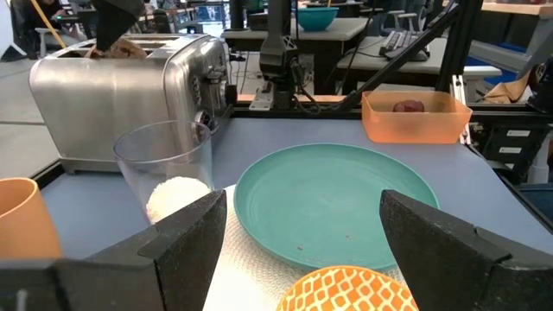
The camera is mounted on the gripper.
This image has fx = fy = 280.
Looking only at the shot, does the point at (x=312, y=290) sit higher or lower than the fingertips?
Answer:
Lower
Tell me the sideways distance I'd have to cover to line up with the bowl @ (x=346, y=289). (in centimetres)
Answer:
4.5 centimetres to the right
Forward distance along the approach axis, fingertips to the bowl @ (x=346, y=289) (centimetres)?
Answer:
Approximately 8.1 centimetres
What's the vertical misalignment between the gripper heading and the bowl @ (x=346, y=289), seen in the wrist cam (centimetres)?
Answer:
12.4 centimetres down
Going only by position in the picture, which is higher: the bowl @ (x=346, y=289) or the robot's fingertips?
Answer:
The robot's fingertips
